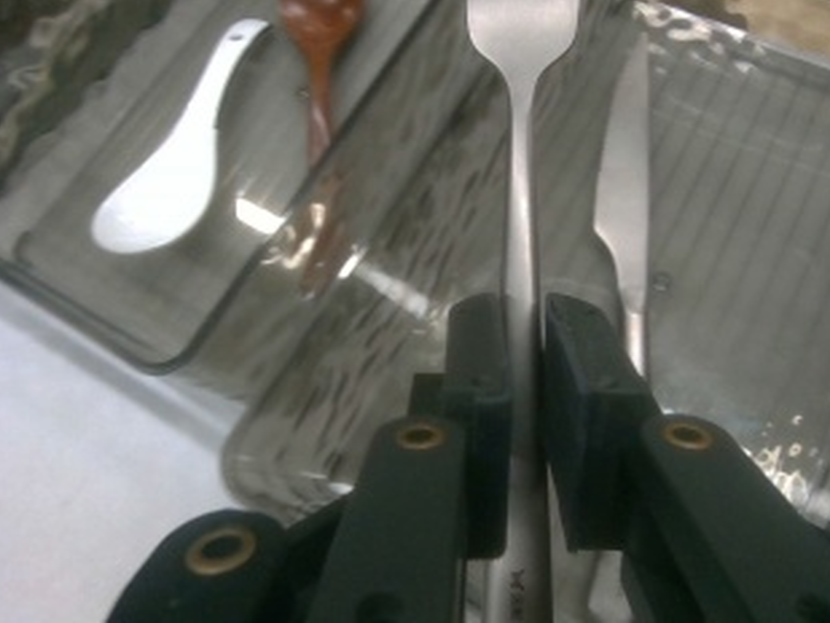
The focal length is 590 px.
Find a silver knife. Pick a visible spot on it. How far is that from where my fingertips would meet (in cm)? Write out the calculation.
Where the fingertips would meet: at (515, 335), depth ≈ 11.2 cm
Silver knife: at (624, 181), depth ≈ 23.8 cm
Forward = object depth - fingertip depth = 23.8 - 11.2 = 12.6 cm
Right of the fingertips ≈ 5.4 cm
Down from the fingertips ≈ -5.5 cm
Straight-line distance = √(forward² + right² + down²) = √(12.6² + 5.4² + (-5.5)²) = 14.8 cm
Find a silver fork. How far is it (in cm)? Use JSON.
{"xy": [519, 181], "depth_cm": 9.3}
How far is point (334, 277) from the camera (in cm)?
20.6
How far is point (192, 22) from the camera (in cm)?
28.9
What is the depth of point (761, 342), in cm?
21.6
